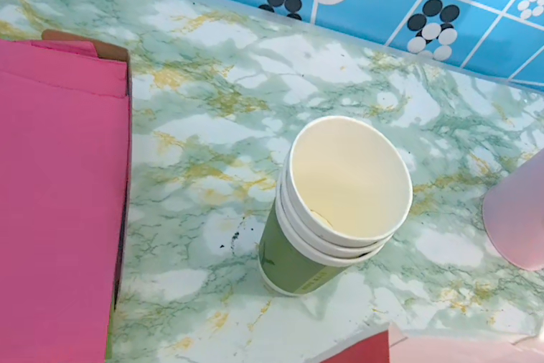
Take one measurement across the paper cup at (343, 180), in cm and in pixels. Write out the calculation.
True size ~ 9.0 cm
Opposite edges: (292, 145), (402, 222)
Apparent size = sqrt((402 - 292)**2 + (222 - 145)**2) = 134 px
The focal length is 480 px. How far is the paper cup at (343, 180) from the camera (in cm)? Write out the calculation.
Distance = focal length * true size / apparent size = 480 * 9.0 / 134 = 32.2 cm
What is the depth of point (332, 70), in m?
0.564
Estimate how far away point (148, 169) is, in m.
0.424
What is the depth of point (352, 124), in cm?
34.0
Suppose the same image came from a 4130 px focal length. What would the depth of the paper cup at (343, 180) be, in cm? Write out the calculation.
Distance = focal length * true size / apparent size = 4130 * 9.0 / 134 = 277.4 cm
